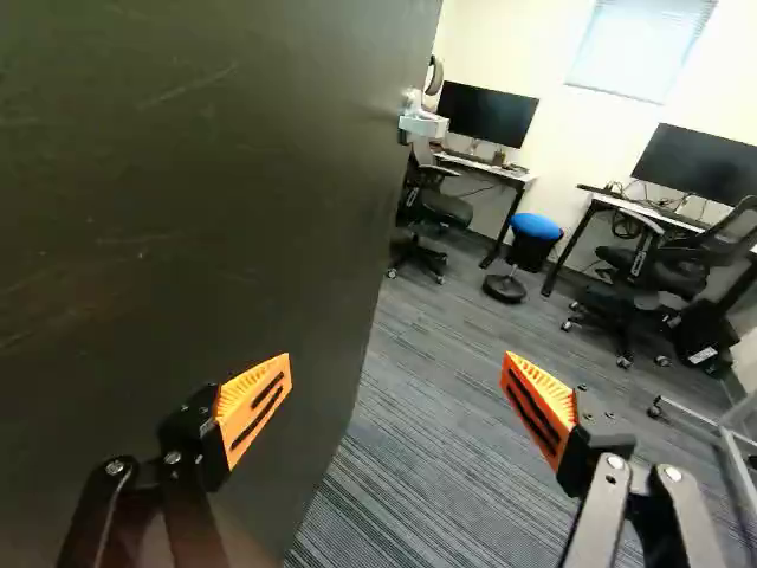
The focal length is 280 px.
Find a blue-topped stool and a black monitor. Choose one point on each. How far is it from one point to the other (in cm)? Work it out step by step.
Blue-topped stool: pixel (537, 233), depth ≈ 170.4 cm
Black monitor: pixel (498, 117), depth ≈ 227.3 cm
Difference across the image ≈ 107.0 cm
Depth difference = 227.3 - 170.4 = 56.9 cm
Distance = √(difference across the image² + depth difference²) = √(107.0² + 56.9²) = 121.2 cm
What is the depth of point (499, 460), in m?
1.047
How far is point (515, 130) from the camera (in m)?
2.260
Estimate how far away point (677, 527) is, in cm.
8.0
